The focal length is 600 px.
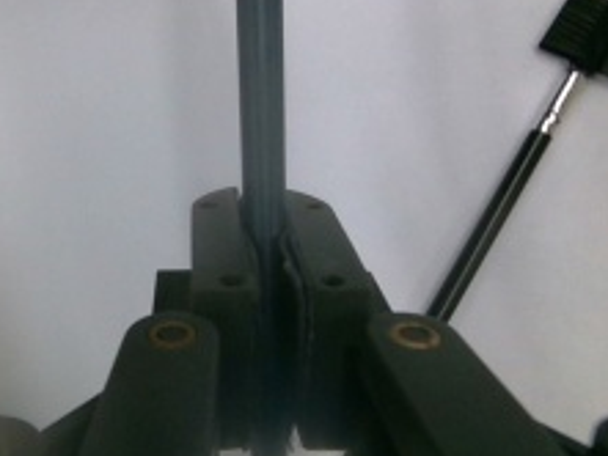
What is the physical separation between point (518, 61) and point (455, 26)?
0.021m

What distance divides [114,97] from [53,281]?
0.197ft

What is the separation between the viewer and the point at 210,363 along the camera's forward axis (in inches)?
2.53

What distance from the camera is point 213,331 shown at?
0.230 ft

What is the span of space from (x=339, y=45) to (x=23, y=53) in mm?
102

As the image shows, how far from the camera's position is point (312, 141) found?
0.582 feet

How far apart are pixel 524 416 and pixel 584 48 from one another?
150 mm

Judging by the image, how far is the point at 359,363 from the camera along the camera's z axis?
0.245ft

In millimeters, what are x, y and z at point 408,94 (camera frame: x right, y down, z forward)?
(30, -39, 181)

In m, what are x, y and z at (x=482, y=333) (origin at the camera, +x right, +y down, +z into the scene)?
(0.045, 0.027, 0.167)

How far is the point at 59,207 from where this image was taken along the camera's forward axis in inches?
6.76

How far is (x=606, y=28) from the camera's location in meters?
0.182

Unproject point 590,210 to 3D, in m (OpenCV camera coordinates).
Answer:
(0.075, -0.005, 0.174)

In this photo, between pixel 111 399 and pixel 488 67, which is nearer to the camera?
pixel 111 399

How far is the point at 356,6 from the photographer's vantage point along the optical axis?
7.35 inches

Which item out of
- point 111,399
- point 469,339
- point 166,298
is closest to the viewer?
point 111,399

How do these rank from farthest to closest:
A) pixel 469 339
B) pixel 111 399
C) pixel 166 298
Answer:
pixel 469 339, pixel 166 298, pixel 111 399

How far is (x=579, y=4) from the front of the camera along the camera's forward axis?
0.608 feet

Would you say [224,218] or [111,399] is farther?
[224,218]

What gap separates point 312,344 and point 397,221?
0.326ft

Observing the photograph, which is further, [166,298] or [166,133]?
[166,133]

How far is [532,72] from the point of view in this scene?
0.183 m

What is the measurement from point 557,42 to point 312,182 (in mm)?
81
